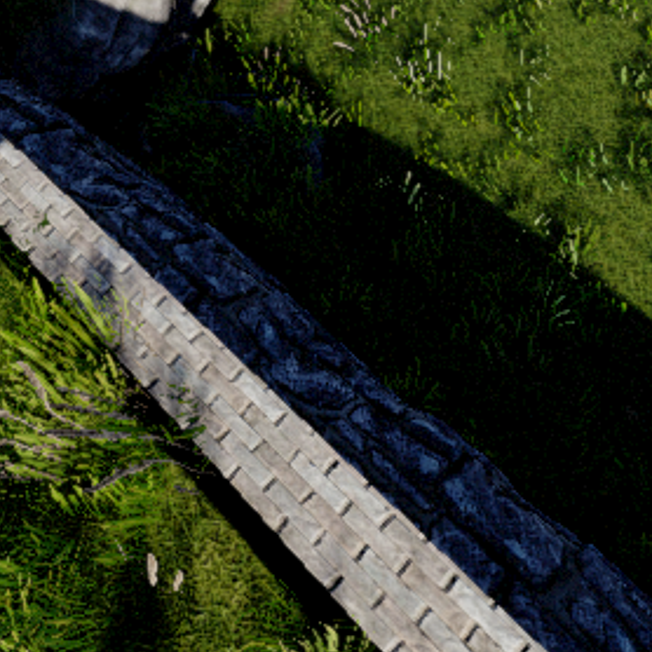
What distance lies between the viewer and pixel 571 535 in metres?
5.44

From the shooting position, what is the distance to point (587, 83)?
1022 centimetres

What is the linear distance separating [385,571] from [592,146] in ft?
24.8

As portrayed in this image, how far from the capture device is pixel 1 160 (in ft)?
18.4

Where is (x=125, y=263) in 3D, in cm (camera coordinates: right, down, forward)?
(-136, -43, 495)

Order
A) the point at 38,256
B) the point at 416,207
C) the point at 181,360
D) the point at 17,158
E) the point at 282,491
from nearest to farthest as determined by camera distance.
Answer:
1. the point at 282,491
2. the point at 181,360
3. the point at 38,256
4. the point at 17,158
5. the point at 416,207

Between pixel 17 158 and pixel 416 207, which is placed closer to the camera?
pixel 17 158

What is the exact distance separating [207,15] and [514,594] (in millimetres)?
10894

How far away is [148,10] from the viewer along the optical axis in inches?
366

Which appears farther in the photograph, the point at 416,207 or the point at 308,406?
the point at 416,207

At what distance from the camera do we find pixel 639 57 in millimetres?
10177

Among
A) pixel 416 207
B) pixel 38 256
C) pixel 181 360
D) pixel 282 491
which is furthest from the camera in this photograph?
pixel 416 207

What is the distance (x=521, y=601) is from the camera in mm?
4723

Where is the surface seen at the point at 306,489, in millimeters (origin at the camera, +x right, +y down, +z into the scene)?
(-131, 788, 4168)

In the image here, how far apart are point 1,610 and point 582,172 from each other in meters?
8.22

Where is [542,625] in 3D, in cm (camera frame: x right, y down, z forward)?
(112, 152, 466)

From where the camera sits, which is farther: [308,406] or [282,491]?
[308,406]

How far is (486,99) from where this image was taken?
10.5 m

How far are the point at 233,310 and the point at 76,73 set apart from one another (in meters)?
5.58

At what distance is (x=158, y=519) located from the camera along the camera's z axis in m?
4.38

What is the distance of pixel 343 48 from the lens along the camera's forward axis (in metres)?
11.5

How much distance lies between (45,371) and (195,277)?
5.18 ft

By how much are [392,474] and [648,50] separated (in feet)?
26.0
